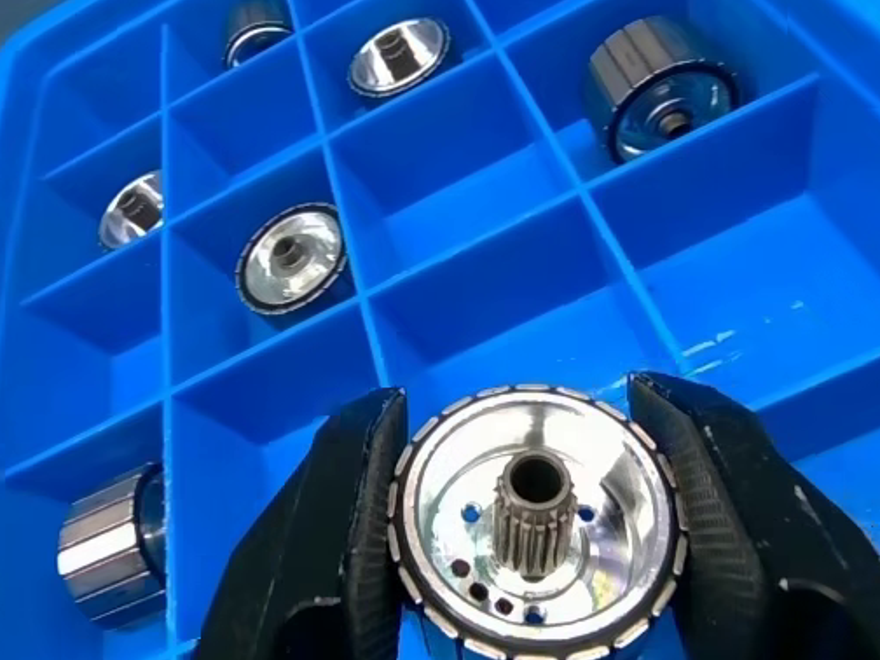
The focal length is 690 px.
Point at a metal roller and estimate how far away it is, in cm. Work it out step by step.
Position in the image: (535, 542)
Edges: (406, 592), (673, 492)
Apparent span = sqrt((673 - 406)^2 + (592 - 492)^2) = 285 px
Physical span ≈ 3.6 cm
Distance from the camera = focal length * physical span / apparent span = 690 * 3.6 / 285 = 8.7 cm
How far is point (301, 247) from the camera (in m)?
0.177
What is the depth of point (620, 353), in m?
0.155
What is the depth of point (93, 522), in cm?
14.3
